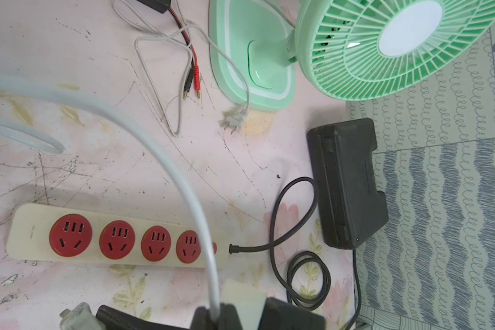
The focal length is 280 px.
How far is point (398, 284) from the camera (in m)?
0.64
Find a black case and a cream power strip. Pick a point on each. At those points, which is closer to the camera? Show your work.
Black case: pixel (340, 144), depth ≈ 52.7 cm
Cream power strip: pixel (52, 232), depth ≈ 25.1 cm
Comparison: 25.1 < 52.7
Answer: cream power strip
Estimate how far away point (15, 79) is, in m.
0.27
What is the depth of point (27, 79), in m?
0.28
